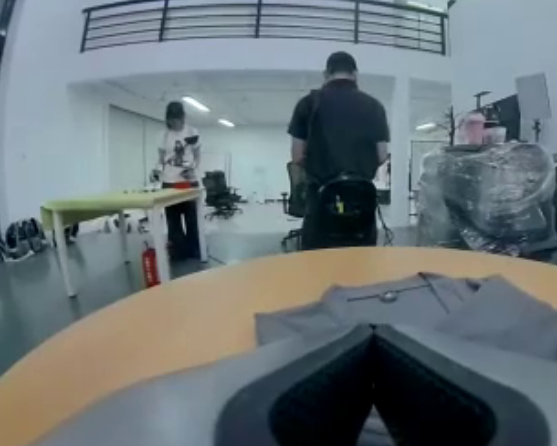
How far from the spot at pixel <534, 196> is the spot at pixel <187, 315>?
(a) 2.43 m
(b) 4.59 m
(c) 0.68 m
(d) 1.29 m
(d)

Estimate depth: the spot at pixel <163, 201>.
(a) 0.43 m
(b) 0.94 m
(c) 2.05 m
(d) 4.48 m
(c)

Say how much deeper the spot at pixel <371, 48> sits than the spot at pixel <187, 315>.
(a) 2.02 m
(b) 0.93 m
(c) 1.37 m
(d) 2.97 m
(d)

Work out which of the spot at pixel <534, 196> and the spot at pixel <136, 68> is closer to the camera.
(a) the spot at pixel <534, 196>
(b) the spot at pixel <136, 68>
(a)

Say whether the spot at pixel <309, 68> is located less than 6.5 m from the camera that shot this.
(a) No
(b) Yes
(b)

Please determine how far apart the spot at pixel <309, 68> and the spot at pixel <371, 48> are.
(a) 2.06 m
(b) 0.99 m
(b)

